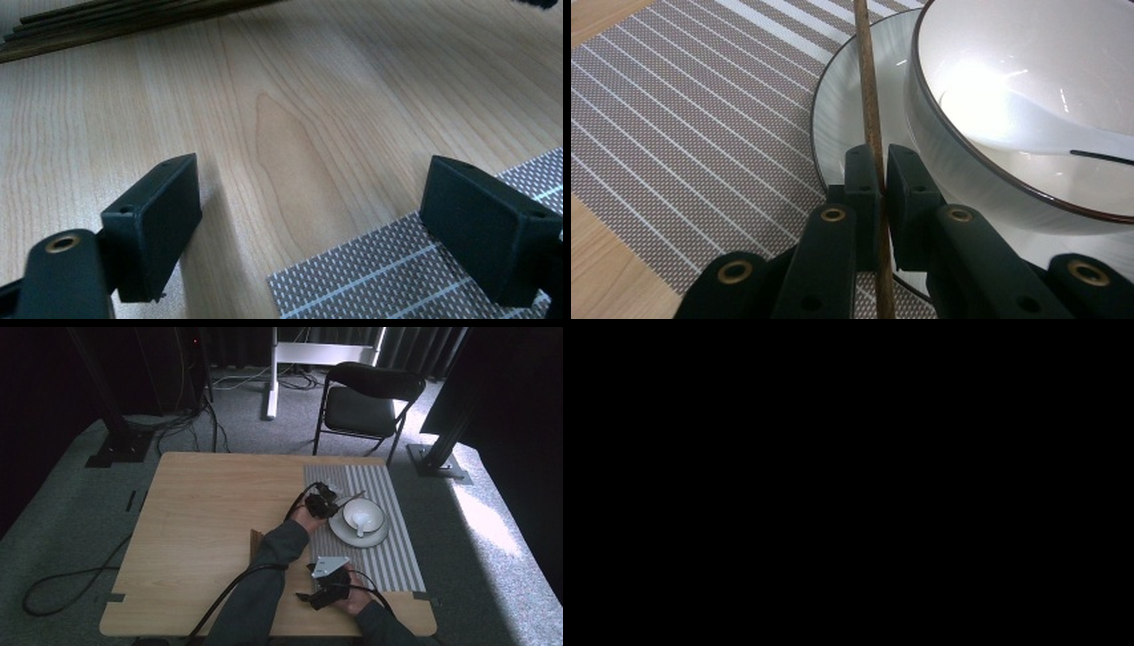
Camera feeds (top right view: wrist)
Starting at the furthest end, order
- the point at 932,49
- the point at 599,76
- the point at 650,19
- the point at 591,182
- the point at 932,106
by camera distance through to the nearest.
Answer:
the point at 650,19, the point at 599,76, the point at 591,182, the point at 932,49, the point at 932,106

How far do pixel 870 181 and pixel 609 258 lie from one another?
13.7 centimetres

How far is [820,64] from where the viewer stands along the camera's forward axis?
195 mm

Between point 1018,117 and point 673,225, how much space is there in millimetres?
177

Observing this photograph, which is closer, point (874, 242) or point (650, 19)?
point (874, 242)

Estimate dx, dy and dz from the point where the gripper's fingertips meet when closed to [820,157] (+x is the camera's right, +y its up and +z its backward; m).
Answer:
(-0.024, 0.007, -0.015)

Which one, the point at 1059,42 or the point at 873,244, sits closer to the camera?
the point at 873,244

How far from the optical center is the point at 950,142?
0.293 feet

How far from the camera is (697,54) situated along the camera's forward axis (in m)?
0.196

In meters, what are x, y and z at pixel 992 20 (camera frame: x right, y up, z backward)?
(0.065, 0.064, -0.131)

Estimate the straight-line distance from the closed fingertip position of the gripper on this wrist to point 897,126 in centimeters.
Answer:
5.8

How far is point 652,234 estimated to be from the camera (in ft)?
0.460

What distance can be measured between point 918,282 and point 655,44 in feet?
0.738

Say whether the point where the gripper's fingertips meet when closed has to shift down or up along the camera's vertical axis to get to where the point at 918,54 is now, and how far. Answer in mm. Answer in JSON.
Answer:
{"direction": "up", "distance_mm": 43}

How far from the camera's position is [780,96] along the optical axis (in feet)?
0.593

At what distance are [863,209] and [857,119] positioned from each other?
0.088m

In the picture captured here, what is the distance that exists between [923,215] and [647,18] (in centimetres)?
24.7

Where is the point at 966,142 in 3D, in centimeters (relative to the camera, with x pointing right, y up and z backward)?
(3.4, 0.5, -8.4)

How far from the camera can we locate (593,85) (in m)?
0.180

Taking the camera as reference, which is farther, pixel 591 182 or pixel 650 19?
pixel 650 19

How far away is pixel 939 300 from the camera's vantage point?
0.235ft

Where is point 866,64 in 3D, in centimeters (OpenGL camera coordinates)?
(0.7, 4.2, -12.9)

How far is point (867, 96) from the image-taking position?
0.118 m

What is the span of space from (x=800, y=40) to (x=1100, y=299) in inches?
8.09

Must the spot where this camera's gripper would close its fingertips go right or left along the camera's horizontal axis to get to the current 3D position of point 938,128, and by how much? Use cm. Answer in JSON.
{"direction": "right", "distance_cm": 1.7}

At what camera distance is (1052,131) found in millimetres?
122

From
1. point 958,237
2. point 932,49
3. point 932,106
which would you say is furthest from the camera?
point 932,49
